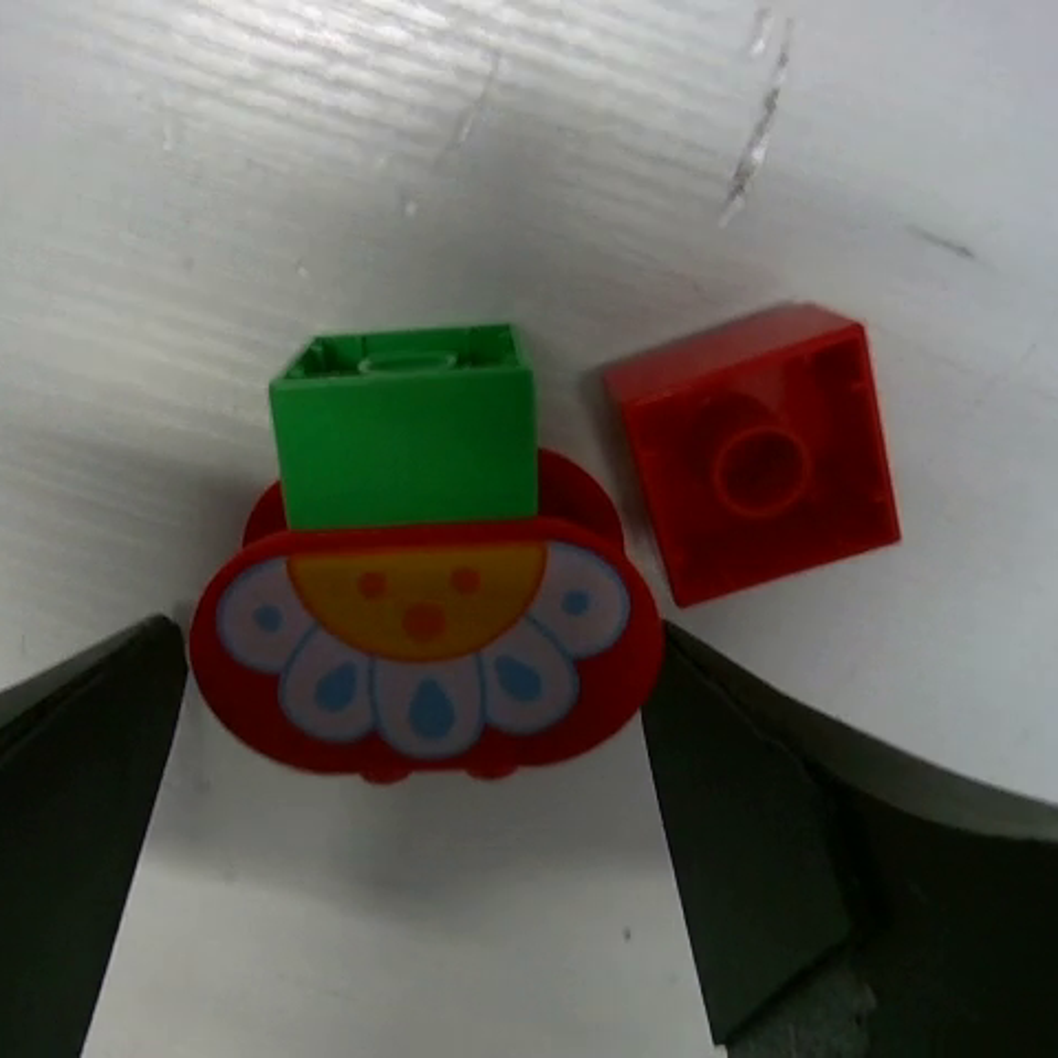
Trading the positions of the red lego at (750,417) and the green brick at (404,428), which of them, the green brick at (404,428) or the red lego at (750,417), moves to the left?
Answer: The red lego.
If the image were rotated 90 degrees counterclockwise, would the red lego at (750,417) be above or below the green brick at (404,428)?
Answer: Above.
